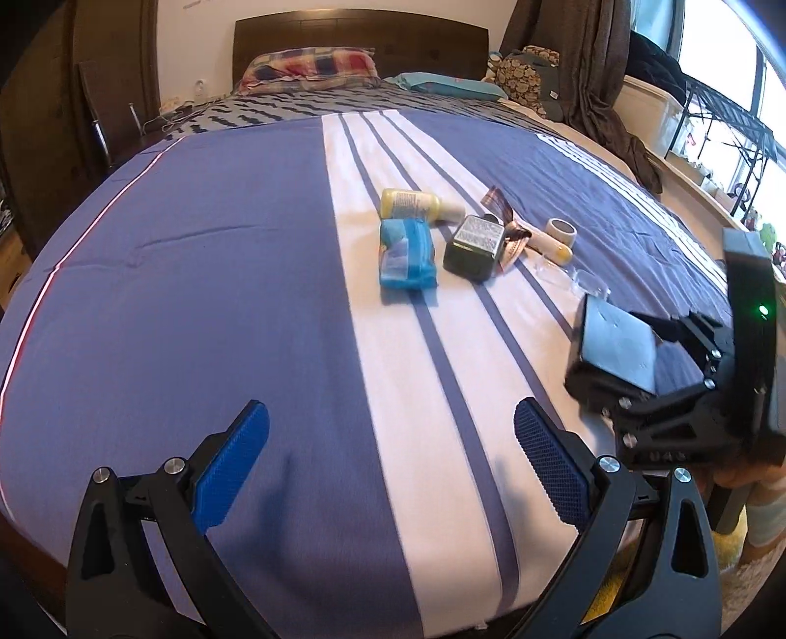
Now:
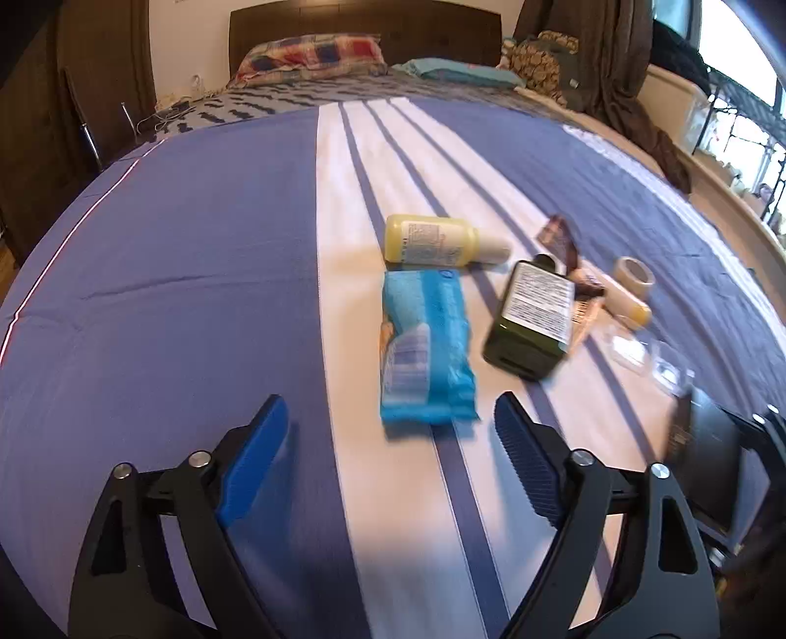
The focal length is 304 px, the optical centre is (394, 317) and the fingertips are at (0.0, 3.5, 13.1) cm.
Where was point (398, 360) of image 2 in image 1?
[389, 257]
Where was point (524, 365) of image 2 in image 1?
[470, 270]
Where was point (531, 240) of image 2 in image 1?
[479, 204]
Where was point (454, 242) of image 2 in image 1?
[425, 204]
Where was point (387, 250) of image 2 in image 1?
[382, 211]
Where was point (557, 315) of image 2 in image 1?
[490, 240]
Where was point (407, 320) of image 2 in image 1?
[395, 239]
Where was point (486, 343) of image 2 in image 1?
[445, 258]
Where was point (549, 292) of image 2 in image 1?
[486, 229]
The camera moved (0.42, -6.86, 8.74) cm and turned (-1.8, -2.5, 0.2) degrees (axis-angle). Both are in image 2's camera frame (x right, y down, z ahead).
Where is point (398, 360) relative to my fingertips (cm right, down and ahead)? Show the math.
Match in image 1: (389, 257)
Lens distortion: small
Corrected for the turn = (389, 257) rotated by (1.8, 2.5, -0.2) degrees = (402, 247)
Shift in y = 247 - 360 = -113 px
Pixels from centre = 247 - 317 = -70 px
Depth = (focal length · move down - pixels from centre · move ahead) / shift = (304 · (-6.86) - (-70) · 8.74) / (-113) = (-2085.44 - (-611.8)) / (-113) = -1473.64 / (-113) = 13.0 cm
Right of the camera = (x - centre x) · depth / focal length = (398 - 394) · 13.0 / 304 = 0.2 cm
Down from the camera = (y - centre y) · depth / focal length = (360 - 317) · 13.0 / 304 = 1.8 cm
Offset = (right, down, depth) - fingertips = (0.2, 1.8, 13.0) - (0.0, 3.5, 13.1) = (0.2, -1.7, -0.1) cm
If I closed now, would that point be between the fingertips? maybe
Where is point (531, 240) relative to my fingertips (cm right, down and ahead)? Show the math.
Match in image 1: (479, 204)
Lens distortion: too large to triangulate
Depth by eye ≈ 21.8 cm
Right of the camera ≈ 10.9 cm
Down from the camera ≈ -6.2 cm
Offset = (right, down, depth) - fingertips = (10.9, -6.2, 21.8) - (0.0, 3.5, 13.1) = (10.9, -9.7, 8.7) cm
If I closed now, would that point be between the fingertips? no
